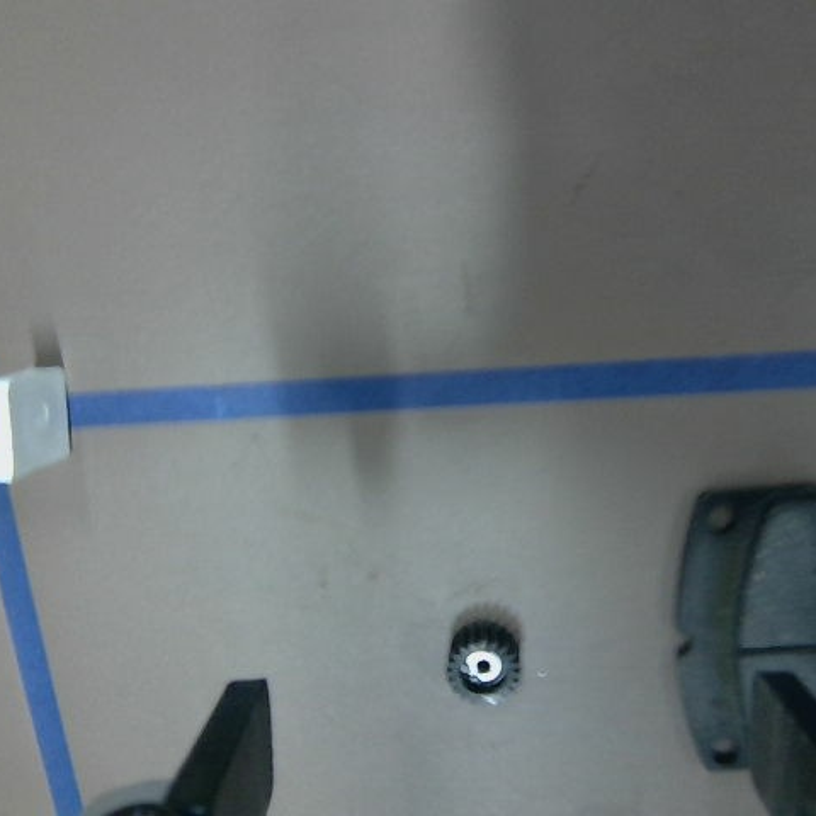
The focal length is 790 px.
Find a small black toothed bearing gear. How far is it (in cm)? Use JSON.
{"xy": [483, 655], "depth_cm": 24.1}
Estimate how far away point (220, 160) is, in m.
0.21
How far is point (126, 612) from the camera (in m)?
0.25
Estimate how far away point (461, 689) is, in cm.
24.6
